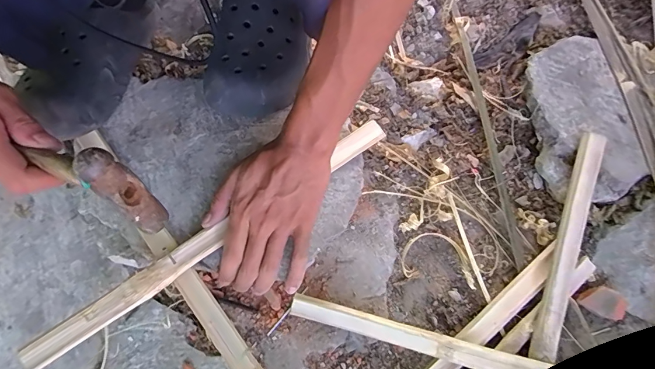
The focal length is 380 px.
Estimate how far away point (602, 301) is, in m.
0.418
